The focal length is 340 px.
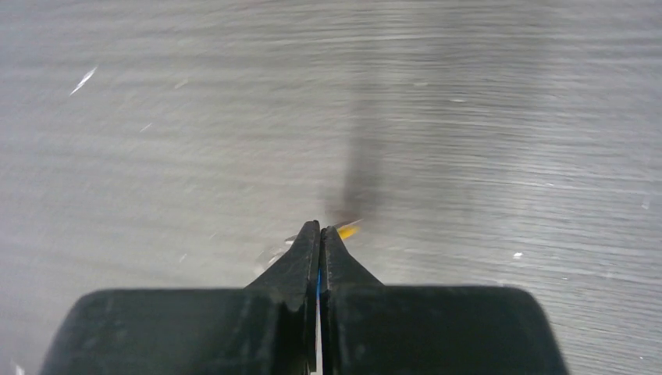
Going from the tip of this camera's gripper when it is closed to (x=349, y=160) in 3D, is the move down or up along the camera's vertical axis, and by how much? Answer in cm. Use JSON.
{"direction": "up", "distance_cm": 3.7}

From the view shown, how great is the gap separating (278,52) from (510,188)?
0.503ft

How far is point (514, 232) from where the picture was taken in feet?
0.605

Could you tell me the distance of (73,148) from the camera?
25.5 cm

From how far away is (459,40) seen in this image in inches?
6.89

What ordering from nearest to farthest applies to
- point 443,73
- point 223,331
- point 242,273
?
point 223,331, point 443,73, point 242,273

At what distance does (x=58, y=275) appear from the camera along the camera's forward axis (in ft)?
0.933

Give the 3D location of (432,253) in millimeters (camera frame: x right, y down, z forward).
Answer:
(62, 36, 198)

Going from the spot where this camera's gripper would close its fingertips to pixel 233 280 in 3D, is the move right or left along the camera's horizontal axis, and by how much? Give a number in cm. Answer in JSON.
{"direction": "left", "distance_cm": 6.3}

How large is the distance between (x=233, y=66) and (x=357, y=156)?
97 mm

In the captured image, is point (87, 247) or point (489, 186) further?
point (87, 247)

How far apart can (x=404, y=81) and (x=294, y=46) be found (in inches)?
2.67

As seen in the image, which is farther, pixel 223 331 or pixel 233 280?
pixel 233 280

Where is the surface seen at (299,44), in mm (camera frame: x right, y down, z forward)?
(-16, -86, 197)

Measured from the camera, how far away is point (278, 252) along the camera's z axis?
8.85 inches

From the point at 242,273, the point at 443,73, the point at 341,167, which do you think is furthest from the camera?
the point at 242,273

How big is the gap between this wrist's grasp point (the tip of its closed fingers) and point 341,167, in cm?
6.4

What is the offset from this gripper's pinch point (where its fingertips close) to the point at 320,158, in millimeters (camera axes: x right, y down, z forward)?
(-1, -38, 57)

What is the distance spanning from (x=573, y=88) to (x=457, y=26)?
6.5 cm

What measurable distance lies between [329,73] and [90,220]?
22.0 centimetres

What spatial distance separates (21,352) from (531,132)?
0.456 meters

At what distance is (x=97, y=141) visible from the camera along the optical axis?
24.8 cm

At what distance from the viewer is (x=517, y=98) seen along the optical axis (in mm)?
173

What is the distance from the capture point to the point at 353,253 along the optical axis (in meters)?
0.211

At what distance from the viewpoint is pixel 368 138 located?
196 millimetres

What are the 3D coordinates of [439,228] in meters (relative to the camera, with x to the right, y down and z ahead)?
(0.065, 0.021, 0.195)

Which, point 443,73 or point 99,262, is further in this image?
point 99,262
